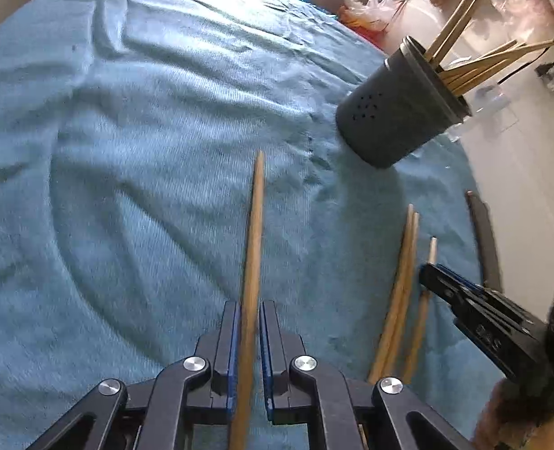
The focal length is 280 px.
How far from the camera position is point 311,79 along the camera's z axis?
24.2 centimetres

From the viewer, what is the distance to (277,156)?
0.179m

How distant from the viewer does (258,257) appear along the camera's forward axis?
0.474 ft

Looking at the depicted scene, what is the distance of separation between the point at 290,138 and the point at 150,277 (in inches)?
5.26

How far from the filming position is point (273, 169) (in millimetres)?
174

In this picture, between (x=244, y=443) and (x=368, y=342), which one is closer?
(x=244, y=443)

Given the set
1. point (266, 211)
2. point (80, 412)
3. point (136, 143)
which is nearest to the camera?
point (80, 412)

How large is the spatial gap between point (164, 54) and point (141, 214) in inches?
5.24

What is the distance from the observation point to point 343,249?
0.180 m

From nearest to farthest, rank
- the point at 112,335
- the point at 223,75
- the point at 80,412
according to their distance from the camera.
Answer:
the point at 80,412 < the point at 112,335 < the point at 223,75

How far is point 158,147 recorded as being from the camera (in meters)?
0.139

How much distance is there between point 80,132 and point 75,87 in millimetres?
40

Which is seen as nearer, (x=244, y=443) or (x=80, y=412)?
(x=80, y=412)

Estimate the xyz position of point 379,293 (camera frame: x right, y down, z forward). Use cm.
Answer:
(7.4, 4.8, 18.4)

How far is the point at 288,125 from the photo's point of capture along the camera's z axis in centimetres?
19.6

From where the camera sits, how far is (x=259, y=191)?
159 millimetres

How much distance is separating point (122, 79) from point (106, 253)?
4.62 inches

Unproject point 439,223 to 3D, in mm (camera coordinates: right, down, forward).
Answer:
(182, -3, 272)

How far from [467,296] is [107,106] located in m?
0.256

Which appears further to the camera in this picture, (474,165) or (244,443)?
(474,165)

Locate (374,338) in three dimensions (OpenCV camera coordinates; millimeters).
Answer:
(67, 75, 167)

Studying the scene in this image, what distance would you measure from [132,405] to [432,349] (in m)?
0.234

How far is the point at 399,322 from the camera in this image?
180 mm
